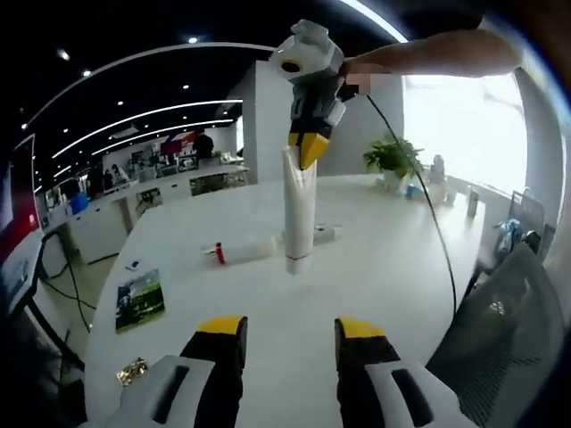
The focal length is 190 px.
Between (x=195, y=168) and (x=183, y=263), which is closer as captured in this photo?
(x=183, y=263)

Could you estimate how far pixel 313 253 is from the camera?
41.8cm

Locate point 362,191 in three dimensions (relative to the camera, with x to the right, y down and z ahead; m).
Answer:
(0.390, -0.226, 0.981)

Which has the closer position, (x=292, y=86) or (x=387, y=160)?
(x=387, y=160)

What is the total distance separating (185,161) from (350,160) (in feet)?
11.073

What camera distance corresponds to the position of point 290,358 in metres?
0.195

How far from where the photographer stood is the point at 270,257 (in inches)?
16.15

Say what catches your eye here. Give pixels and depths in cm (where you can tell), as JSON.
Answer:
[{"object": "white table", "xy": [401, 276], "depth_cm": 32.2}, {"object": "gold packet", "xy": [134, 370]}, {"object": "mesh chair", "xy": [508, 330]}, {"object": "red cap", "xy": [219, 253], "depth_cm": 37.0}, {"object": "potted plant", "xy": [393, 159], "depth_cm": 89.3}, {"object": "tall white tube", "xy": [299, 209], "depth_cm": 24.6}]

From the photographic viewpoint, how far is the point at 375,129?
2.240m

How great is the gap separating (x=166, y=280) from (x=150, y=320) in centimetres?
11.3

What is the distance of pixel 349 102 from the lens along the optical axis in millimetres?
2397

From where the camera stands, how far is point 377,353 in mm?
64

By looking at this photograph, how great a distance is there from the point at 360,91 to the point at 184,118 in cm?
598.3

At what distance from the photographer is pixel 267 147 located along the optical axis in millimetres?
2625

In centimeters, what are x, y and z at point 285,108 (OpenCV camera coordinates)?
(-10.1, -192.6, 247.9)

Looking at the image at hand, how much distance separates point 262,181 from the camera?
2.807 metres

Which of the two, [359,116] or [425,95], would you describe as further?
[359,116]

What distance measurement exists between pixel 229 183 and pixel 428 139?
313.4 centimetres
